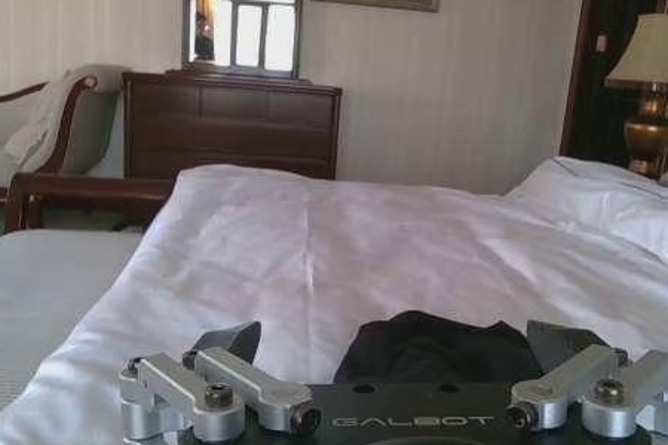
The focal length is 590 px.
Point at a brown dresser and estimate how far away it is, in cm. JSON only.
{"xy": [187, 120], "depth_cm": 312.5}
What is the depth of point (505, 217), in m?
1.55
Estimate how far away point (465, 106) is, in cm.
381.3
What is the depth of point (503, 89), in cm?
382.5
